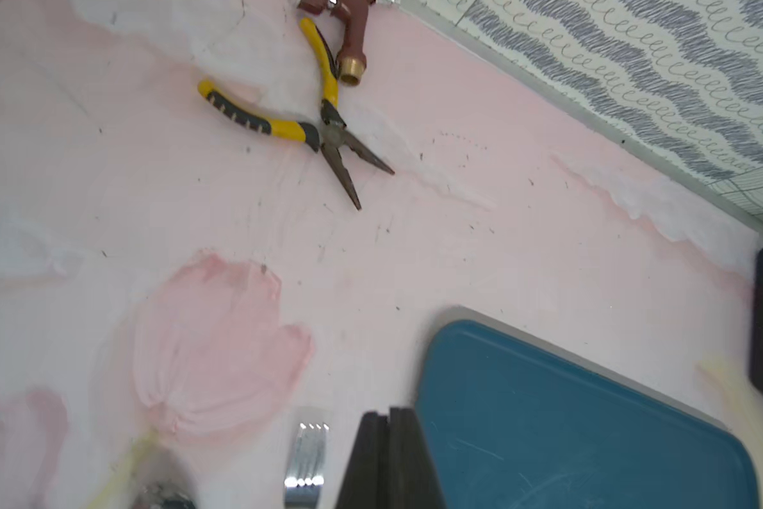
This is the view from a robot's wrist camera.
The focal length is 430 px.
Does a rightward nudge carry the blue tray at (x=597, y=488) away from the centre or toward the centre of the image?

Away from the centre.

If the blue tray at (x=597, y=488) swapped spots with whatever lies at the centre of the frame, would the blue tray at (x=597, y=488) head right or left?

Left.

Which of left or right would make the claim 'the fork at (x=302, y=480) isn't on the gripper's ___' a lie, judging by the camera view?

Left.

